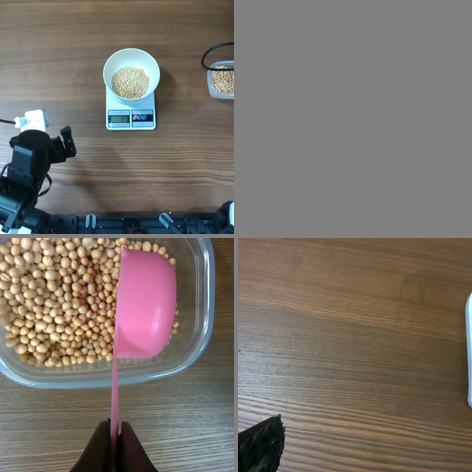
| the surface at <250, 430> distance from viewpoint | 8.4 cm. |
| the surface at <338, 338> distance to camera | 29.3 cm. |
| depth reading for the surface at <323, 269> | 33.6 cm. |
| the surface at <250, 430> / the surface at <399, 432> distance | 20.0 cm. |
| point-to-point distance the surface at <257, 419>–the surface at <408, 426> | 17.4 cm. |
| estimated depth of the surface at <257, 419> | 25.4 cm. |
